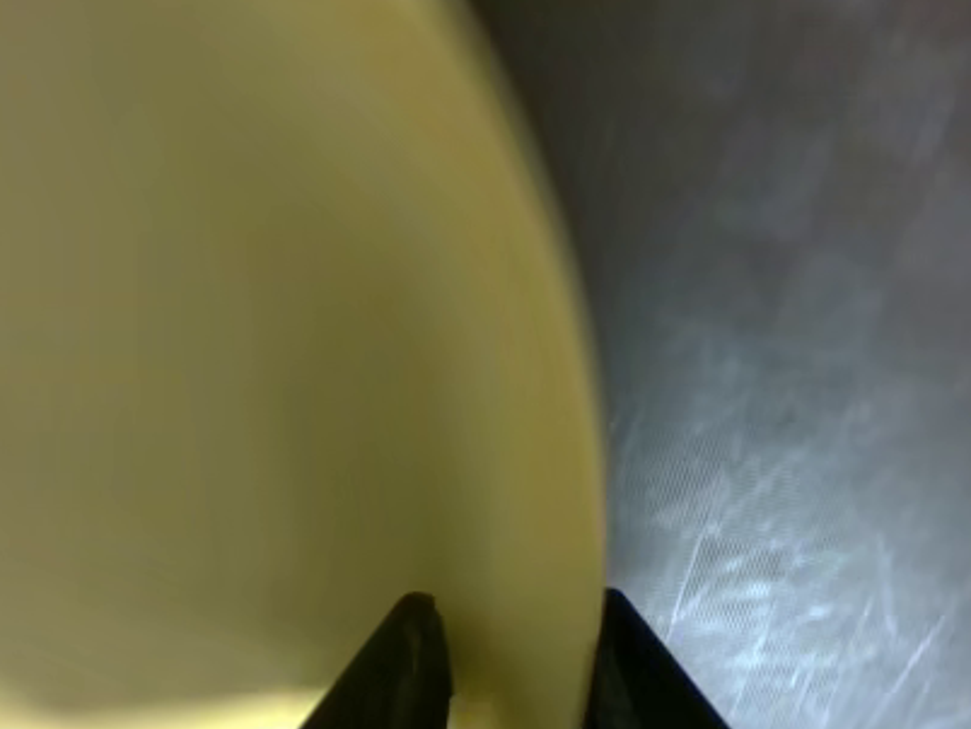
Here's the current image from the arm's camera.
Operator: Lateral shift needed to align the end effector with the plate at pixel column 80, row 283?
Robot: Maybe 44 mm to the left.
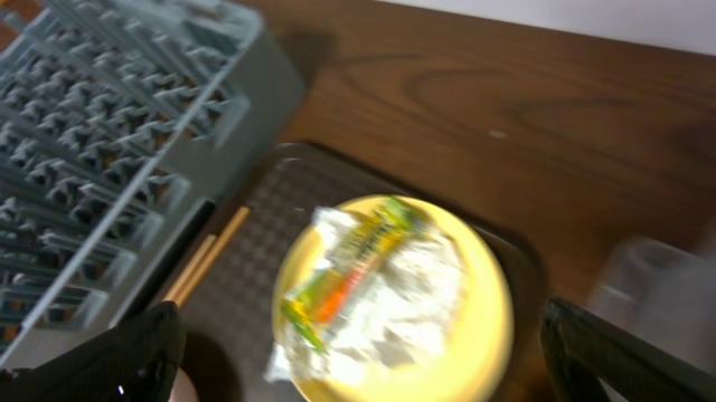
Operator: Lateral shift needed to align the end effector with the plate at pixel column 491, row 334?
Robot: Maybe 100 mm to the right.
